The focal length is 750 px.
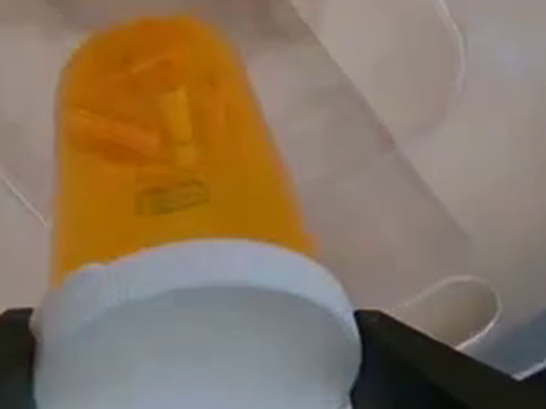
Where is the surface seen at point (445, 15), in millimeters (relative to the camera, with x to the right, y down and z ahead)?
(43, -49, 203)

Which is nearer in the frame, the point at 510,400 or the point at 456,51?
the point at 510,400

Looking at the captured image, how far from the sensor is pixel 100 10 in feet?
0.61

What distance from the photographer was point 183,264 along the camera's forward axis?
93mm

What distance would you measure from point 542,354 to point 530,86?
0.297 ft

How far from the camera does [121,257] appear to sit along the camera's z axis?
0.10m

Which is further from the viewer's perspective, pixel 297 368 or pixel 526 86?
pixel 526 86

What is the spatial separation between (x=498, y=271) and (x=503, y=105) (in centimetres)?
5.5

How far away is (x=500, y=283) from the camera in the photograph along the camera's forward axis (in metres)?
0.25

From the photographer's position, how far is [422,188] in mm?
225

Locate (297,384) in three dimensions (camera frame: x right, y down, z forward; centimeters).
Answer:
(0.3, 2.5, 10.5)

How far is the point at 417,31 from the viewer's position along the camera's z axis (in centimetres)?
20.4

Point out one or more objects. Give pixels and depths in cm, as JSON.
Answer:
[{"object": "bottle", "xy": [172, 278], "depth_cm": 9.2}]

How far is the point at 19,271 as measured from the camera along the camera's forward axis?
0.703ft

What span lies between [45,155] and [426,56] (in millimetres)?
106

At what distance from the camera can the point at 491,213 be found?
23.3cm
